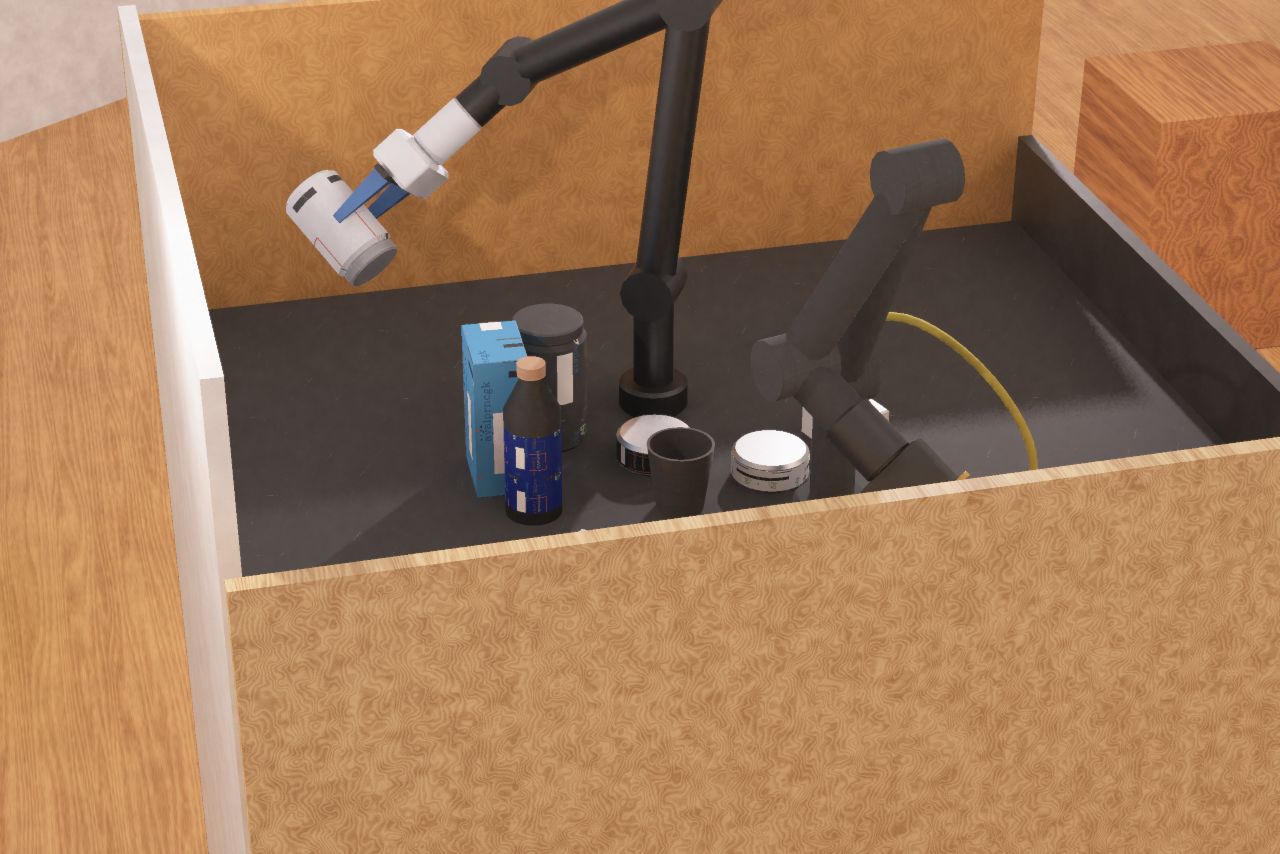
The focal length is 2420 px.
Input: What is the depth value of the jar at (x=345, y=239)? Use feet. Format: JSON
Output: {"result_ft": 9.1}
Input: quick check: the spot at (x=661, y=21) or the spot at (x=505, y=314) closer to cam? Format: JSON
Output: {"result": "spot at (x=661, y=21)"}
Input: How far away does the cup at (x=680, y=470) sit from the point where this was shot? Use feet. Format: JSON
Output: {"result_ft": 8.3}
